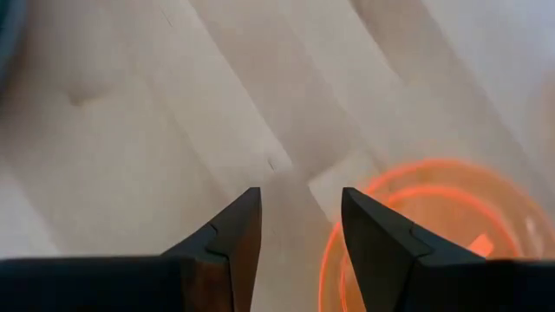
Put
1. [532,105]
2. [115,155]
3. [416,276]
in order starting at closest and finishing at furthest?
[416,276] < [115,155] < [532,105]

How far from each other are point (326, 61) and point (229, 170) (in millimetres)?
96

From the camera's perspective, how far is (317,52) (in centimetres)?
18.7

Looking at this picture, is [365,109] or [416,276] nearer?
[416,276]

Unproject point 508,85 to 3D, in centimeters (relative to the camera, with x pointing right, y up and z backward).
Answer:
(16.2, 5.0, -19.6)

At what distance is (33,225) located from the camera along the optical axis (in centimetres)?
16.4

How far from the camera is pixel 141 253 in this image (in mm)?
167

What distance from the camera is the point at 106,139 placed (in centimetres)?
17.1

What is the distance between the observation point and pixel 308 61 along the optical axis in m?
0.186

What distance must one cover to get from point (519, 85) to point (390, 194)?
4.88 inches

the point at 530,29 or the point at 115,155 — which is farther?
the point at 530,29

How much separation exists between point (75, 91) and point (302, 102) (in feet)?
0.465

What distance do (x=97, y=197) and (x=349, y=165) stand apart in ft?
0.513

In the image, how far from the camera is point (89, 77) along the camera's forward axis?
0.174 metres

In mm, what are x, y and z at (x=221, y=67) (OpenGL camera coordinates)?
(-36, 58, -181)

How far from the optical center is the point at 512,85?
19.6cm

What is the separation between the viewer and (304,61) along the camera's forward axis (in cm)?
18.6

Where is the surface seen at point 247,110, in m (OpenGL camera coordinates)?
(-0.019, 0.030, -0.180)

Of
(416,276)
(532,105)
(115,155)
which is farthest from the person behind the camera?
(532,105)

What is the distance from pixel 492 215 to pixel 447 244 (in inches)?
6.32

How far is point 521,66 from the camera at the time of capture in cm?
19.8

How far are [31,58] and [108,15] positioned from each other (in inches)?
2.11
